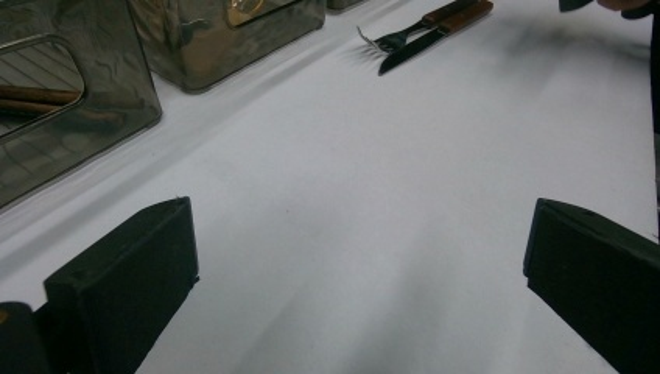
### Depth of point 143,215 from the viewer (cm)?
7.4

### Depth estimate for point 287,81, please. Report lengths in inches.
9.4

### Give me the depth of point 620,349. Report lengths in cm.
6.5

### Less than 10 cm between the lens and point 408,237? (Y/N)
N.

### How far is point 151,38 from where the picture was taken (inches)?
8.0

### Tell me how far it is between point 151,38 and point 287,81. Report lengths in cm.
8.7

